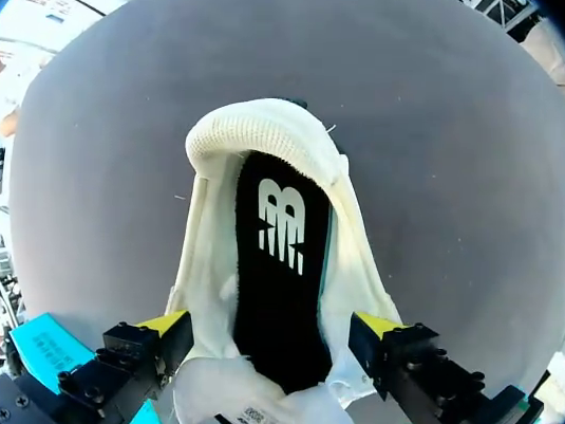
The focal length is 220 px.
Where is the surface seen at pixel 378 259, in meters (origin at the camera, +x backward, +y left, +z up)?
(-0.171, -0.080, -0.038)

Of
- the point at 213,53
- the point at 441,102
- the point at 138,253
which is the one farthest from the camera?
the point at 138,253

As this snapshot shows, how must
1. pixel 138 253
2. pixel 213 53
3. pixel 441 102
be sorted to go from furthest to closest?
pixel 138 253 > pixel 213 53 > pixel 441 102

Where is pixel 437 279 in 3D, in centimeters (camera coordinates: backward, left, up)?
(-16.5, -14.6, -5.9)

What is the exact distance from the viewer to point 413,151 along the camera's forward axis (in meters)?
0.161

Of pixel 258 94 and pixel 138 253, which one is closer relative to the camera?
pixel 258 94

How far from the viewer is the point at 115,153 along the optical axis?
0.639ft

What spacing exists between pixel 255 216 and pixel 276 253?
27mm

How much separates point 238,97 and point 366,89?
0.111 metres

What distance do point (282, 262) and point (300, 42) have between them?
0.192 meters

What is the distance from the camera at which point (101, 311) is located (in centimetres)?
21.9

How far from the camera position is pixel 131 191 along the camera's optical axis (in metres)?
0.195

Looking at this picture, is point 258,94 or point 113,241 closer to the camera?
point 258,94

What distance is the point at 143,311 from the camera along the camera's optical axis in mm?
205

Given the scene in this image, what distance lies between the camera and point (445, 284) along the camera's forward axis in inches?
6.46

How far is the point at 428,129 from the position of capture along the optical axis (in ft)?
0.514

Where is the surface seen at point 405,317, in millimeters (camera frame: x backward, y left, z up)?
(-171, -117, -96)

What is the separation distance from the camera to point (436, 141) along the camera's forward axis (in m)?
0.157

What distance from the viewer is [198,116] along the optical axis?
0.591 ft

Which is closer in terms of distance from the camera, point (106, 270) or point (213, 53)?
point (213, 53)

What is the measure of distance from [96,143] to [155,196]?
132 mm

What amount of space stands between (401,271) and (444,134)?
5.10 inches

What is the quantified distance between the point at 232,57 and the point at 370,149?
150mm
